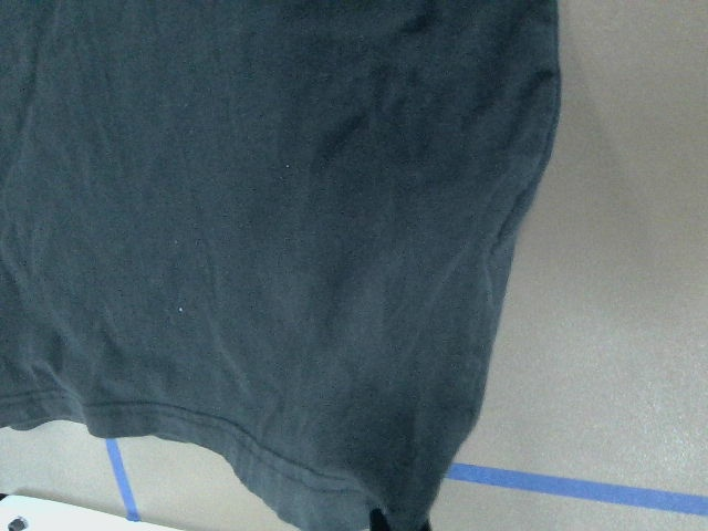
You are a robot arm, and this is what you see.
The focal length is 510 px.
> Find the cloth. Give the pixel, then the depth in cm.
(278, 220), 23.5 centimeters
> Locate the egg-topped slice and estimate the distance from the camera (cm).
This image doesn't seem to have an egg-topped slice in it.
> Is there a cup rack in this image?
no
